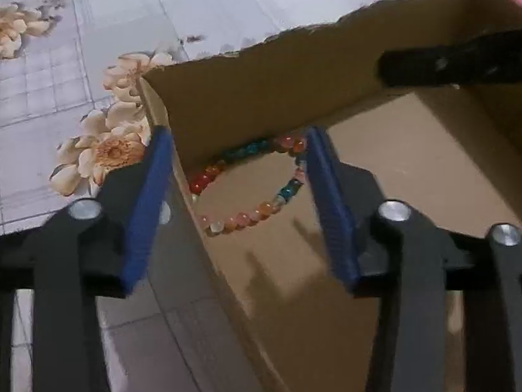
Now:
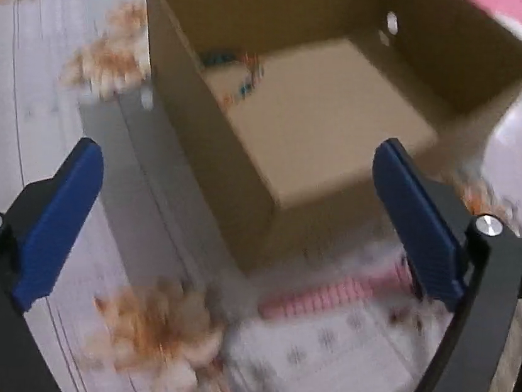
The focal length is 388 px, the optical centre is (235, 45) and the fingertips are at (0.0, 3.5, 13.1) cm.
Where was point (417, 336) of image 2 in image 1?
out of view
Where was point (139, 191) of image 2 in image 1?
[160, 340]
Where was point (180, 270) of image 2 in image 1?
out of view
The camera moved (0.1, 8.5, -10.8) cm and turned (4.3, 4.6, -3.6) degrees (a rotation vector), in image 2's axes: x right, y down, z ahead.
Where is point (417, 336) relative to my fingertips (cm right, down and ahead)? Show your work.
In image 1: out of view, so can't triangulate
Estimated depth ≈ 19.7 cm
Right of the camera ≈ 13.1 cm
Down from the camera ≈ 21.0 cm
From the fingertips = (right, down, depth) - fingertips = (13.1, 21.0, 19.7) - (0.0, 3.5, 13.1) = (13.1, 17.5, 6.6) cm
Is that point where the fingertips would close? no
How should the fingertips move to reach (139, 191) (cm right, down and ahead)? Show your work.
In image 1: (160, 340)
Lens distortion: too large to triangulate
Estimated depth ≈ 28.0 cm
Right of the camera ≈ -7.5 cm
Down from the camera ≈ 11.4 cm
From the fingertips = (right, down, depth) - fingertips = (-7.5, 11.4, 28.0) - (0.0, 3.5, 13.1) = (-7.5, 7.9, 14.9) cm
Is that point where the fingertips would close? no
